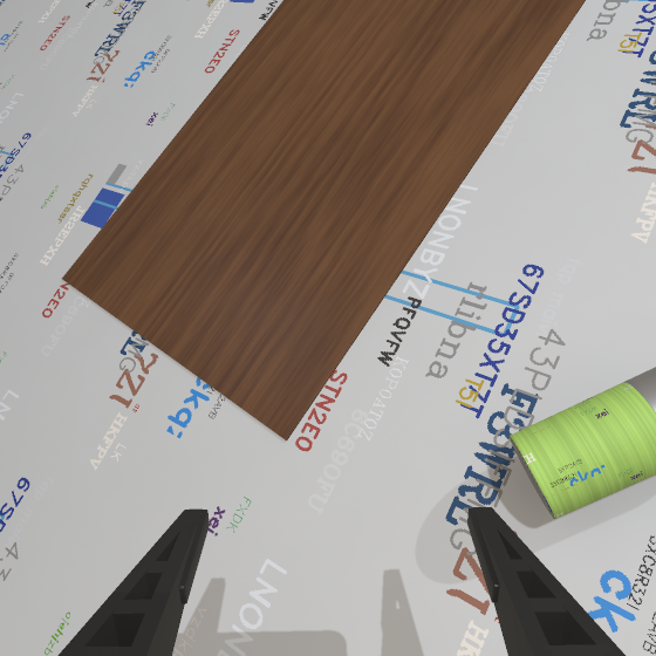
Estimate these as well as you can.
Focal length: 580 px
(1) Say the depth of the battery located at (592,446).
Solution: Looks like 197 mm.
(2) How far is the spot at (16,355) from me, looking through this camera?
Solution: I'd say 363 mm.
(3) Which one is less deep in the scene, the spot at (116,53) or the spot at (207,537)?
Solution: The spot at (207,537) is the nearer one.
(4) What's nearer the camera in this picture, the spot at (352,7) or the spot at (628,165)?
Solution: The spot at (628,165).
